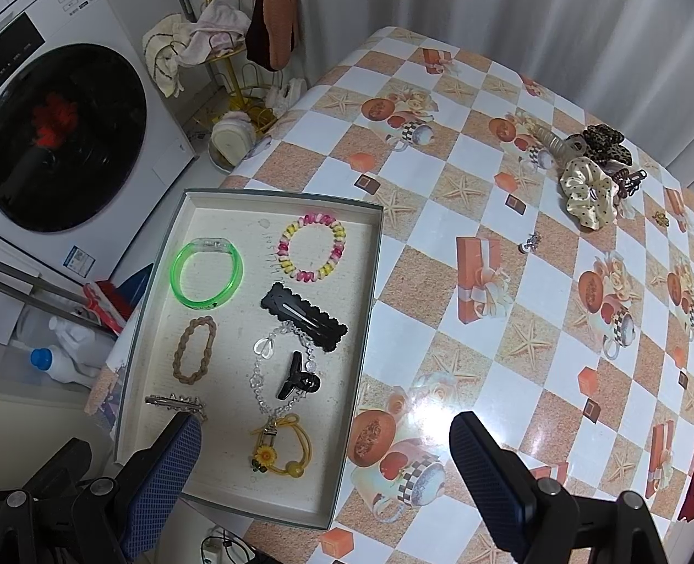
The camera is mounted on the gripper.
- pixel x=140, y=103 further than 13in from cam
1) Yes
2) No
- 1) Yes
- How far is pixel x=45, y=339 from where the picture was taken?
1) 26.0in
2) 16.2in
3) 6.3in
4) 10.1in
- 1) 26.0in
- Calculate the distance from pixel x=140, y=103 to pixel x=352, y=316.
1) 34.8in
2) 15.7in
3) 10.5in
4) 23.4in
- 1) 34.8in
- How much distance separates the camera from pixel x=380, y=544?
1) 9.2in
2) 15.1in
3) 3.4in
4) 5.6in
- 1) 9.2in
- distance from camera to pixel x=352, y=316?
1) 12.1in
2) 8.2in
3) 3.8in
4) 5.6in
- 1) 12.1in
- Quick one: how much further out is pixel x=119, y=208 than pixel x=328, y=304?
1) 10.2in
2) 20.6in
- 2) 20.6in
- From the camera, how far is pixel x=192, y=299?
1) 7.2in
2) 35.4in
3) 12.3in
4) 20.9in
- 3) 12.3in
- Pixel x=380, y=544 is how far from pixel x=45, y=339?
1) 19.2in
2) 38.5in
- 2) 38.5in
